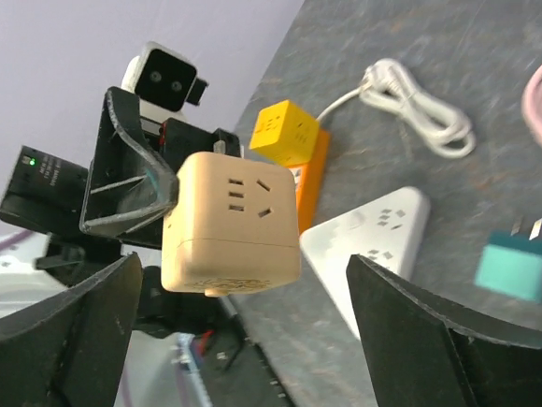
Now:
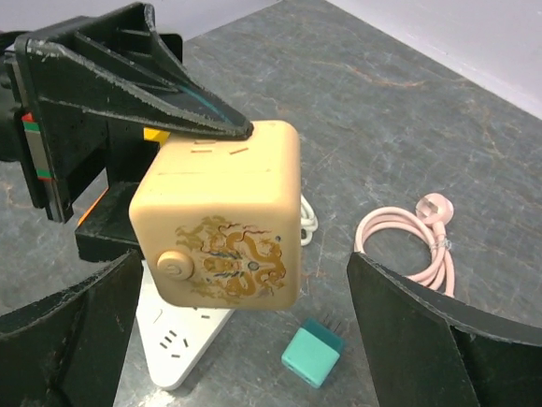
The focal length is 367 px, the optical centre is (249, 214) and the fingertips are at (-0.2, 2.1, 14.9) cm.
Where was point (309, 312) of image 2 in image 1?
[500, 222]
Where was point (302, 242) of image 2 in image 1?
[460, 153]
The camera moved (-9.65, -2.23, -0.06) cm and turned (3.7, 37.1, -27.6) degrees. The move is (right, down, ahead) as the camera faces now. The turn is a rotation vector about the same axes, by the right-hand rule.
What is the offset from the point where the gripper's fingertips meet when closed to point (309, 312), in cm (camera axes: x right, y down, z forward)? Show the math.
Same point in image 1: (500, 222)
Lens distortion: small
Corrected for the turn = (500, 222) rotated by (-3.7, -37.1, 27.6) degrees = (209, 288)
Parallax in x = 209 − 309 = -100 px
Pixels from centre = 209 − 249 = -40 px
Depth = (focal length × move right − pixels from centre × move ahead) / parallax = (367 × (-9.65) − (-40) × (-0.06)) / (-100) = (-3541.55 − 2.4) / (-100) = -3543.95 / (-100) = 35.4 cm
Right of the camera = (x − centre x) × depth / focal length = (309 − 249) × 35.4 / 367 = 5.8 cm
Down from the camera = (y − centre y) × depth / focal length = (312 − 214) × 35.4 / 367 = 9.5 cm
From the fingertips = (right, down, depth) − fingertips = (5.8, 9.5, 35.4) − (-0.2, 2.1, 14.9) = (6.0, 7.4, 20.5) cm
Between the fingers? no
